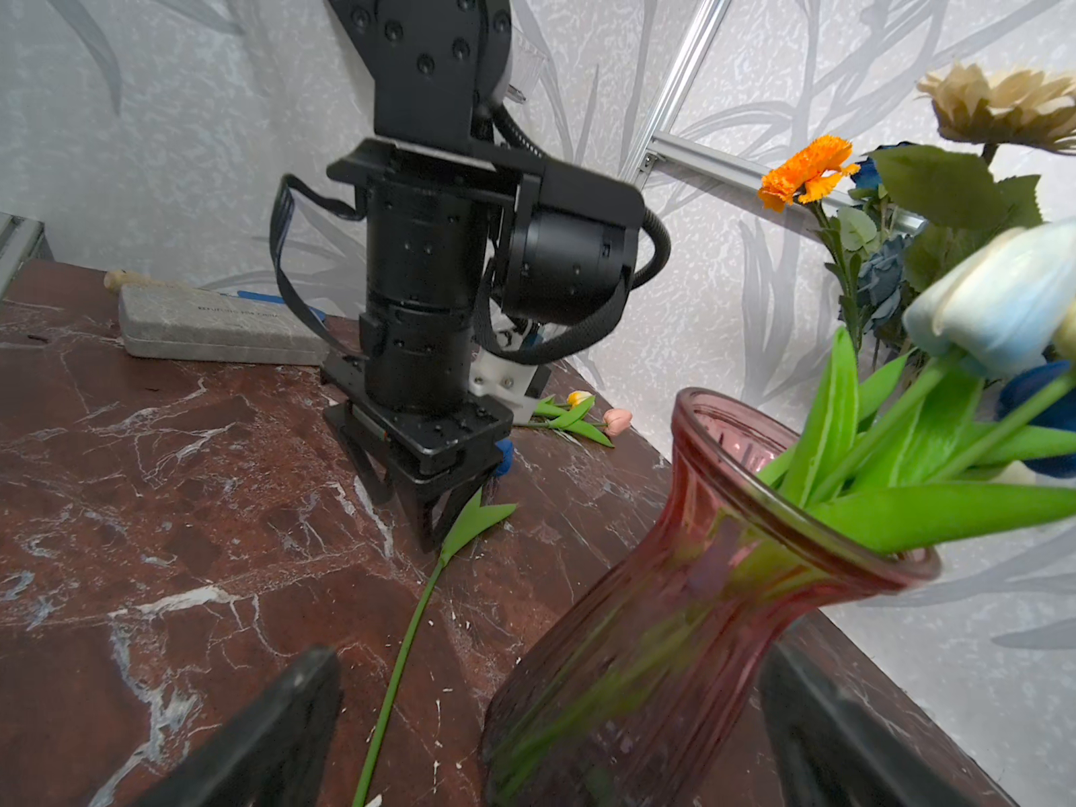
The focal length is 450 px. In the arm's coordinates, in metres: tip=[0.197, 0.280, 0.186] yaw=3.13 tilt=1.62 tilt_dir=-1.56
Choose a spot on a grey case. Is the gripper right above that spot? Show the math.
Grey case: at (179, 323)
Going straight down, the gripper lands: below the image
Gap right in the image ≈ -0.279 m
Gap up in the image ≈ 0.320 m
Image right, in the arm's axes = (cos(yaw), sin(yaw)) = (cos(3.13), sin(3.13)) = (-1.000, 0.012)
Image up, in the arm's axes = (-sin(yaw), cos(yaw)) = (-0.012, -1.000)
Move = gap right * image right + gap up * image up = -0.279 * (-1.000, 0.012) + 0.320 * (-0.012, -1.000) = (0.275, -0.323) m
Target = tip + move = (0.197, 0.280) + (0.275, -0.323) = (0.472, -0.043) m
Distance to move = sqrt(0.275^2 + (-0.323)^2) = 0.424 m
Lined up (within 0.02 m)? 0.424 >= 0.02, so no
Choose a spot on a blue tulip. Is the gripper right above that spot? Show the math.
Blue tulip: at (1066, 413)
Going straight down, the gripper lands: below the image
Gap right in the image ≈ 0.142 m
Gap up in the image ≈ 0.064 m
Image right, in the arm's axes = (cos(yaw), sin(yaw)) = (cos(3.13), sin(3.13)) = (-1.000, 0.012)
Image up, in the arm's axes = (-sin(yaw), cos(yaw)) = (-0.012, -1.000)
Move = gap right * image right + gap up * image up = 0.142 * (-1.000, 0.012) + 0.064 * (-0.012, -1.000) = (-0.143, -0.062) m
Target = tip + move = (0.197, 0.280) + (-0.143, -0.062) = (0.054, 0.218) m
Distance to move = sqrt((-0.143)^2 + (-0.062)^2) = 0.156 m
Lined up (within 0.02 m)? 0.156 >= 0.02, so no
